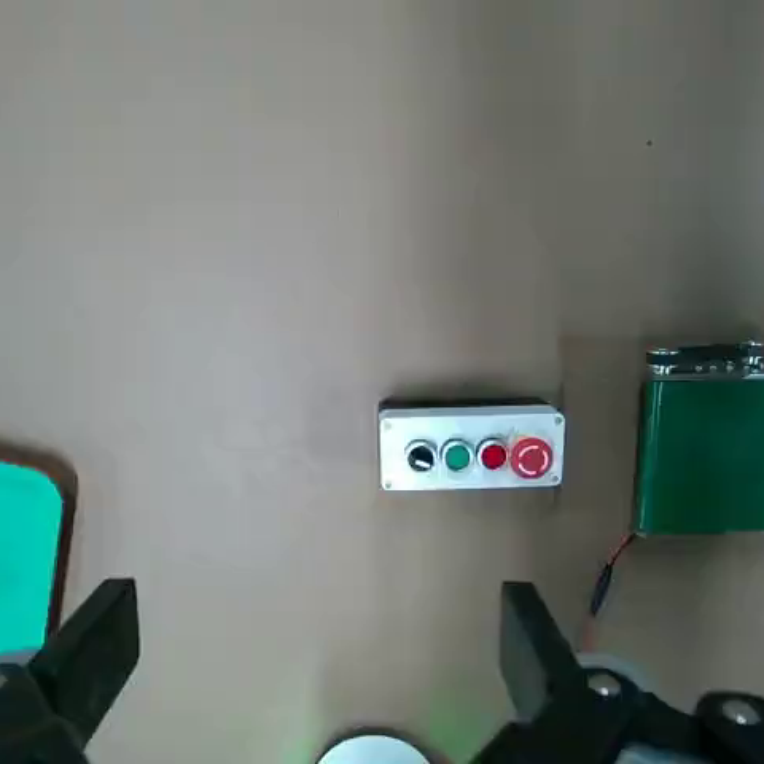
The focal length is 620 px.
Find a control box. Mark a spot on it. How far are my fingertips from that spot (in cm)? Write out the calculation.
Where the fingertips would meet: at (323, 591), depth ≈ 15.6 cm
Control box: at (446, 446), depth ≈ 56.7 cm
Ahead = object depth − fingertip depth = 56.7 − 15.6 = 41.1 cm
Right of the fingertips ≈ 9.1 cm
Down from the fingertips ≈ 0.0 cm
Total distance = √(ahead² + right² + down²) = √(41.1² + 9.1² + 0.0²) = 42.1 cm
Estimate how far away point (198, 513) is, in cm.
65.9
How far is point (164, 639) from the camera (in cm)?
69.3
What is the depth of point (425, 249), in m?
0.599
